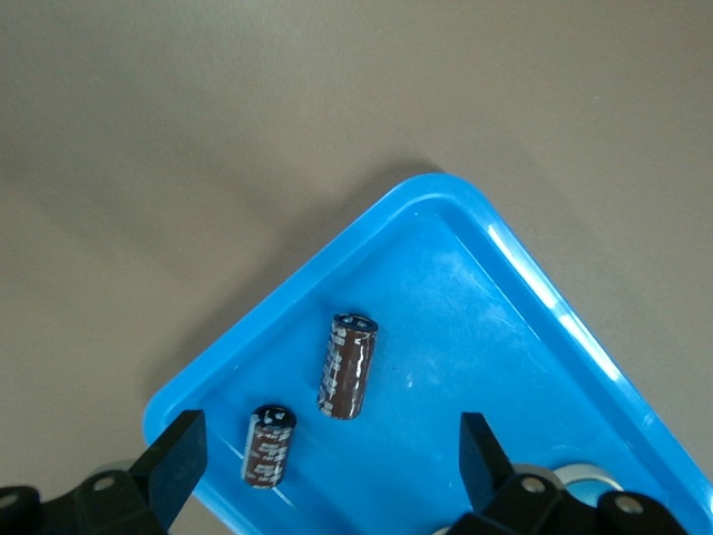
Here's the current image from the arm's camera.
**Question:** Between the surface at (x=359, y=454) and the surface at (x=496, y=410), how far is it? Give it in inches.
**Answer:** Around 4.0 inches, point to point.

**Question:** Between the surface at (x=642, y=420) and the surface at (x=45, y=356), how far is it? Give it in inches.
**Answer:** Around 15.7 inches, point to point.

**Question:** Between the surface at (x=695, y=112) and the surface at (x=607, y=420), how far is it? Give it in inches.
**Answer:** Around 8.1 inches, point to point.

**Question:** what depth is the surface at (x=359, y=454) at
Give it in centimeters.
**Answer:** I'd estimate 30.7 centimeters.

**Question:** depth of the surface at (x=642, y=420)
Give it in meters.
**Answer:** About 0.267 meters from the camera.

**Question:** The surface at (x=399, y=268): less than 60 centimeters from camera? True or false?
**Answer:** true

